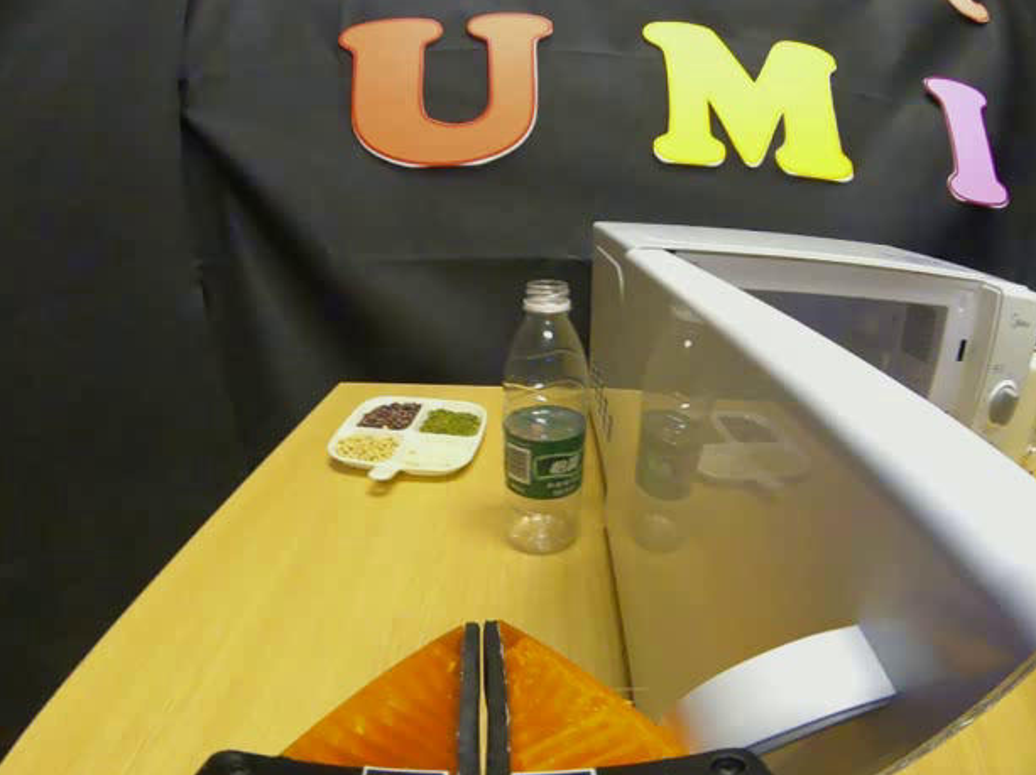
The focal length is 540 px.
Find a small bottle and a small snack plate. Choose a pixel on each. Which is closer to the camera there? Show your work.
Small bottle: at (548, 368), depth ≈ 33.9 cm
Small snack plate: at (428, 453), depth ≈ 50.8 cm
Depths: 33.9 < 50.8
Answer: small bottle
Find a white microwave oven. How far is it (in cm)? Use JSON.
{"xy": [857, 568], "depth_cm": 8.9}
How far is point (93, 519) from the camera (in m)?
0.569
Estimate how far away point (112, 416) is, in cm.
58.8
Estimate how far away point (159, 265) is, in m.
0.613
